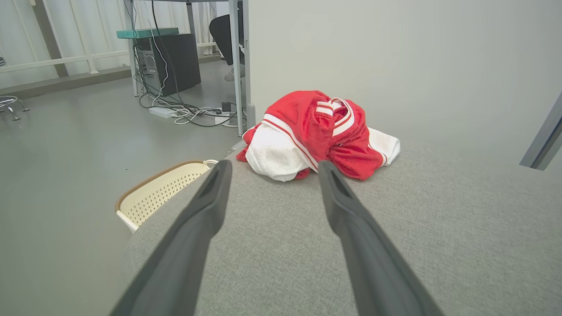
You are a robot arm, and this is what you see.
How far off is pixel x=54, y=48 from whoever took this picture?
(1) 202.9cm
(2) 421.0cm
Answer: 1
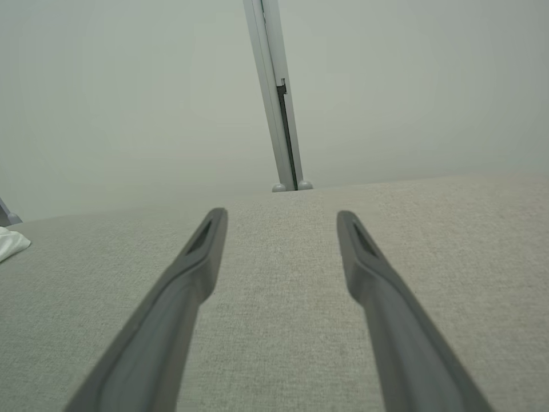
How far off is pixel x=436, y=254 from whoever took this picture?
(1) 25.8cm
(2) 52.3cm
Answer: 1
